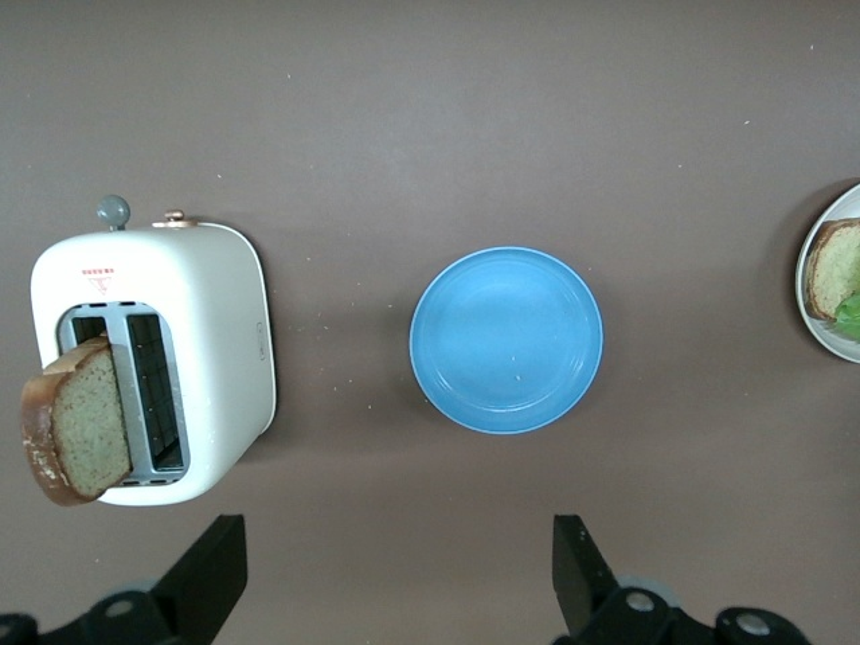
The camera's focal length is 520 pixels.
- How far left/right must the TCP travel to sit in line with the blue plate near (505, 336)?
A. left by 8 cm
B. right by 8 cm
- B. right by 8 cm
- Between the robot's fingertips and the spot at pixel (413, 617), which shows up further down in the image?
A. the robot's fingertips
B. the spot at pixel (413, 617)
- B. the spot at pixel (413, 617)
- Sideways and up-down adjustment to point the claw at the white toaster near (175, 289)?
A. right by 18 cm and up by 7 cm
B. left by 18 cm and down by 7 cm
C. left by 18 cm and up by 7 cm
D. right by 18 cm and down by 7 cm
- C. left by 18 cm and up by 7 cm
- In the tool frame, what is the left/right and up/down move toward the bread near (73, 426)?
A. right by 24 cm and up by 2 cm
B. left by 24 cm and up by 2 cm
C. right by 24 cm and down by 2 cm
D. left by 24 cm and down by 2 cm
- D. left by 24 cm and down by 2 cm
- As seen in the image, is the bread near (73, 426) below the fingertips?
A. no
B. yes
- A. no
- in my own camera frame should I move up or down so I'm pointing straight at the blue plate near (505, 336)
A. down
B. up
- B. up
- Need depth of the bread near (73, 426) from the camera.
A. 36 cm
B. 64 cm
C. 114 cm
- A. 36 cm
